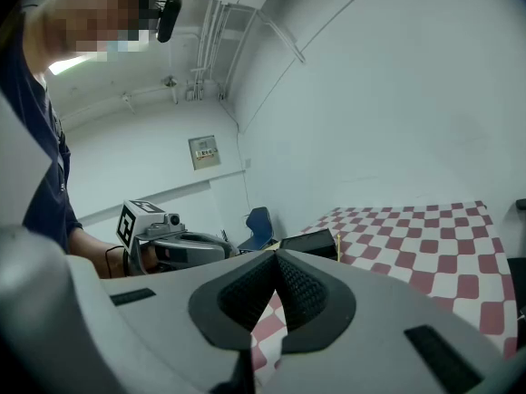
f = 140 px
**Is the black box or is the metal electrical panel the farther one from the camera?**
The metal electrical panel

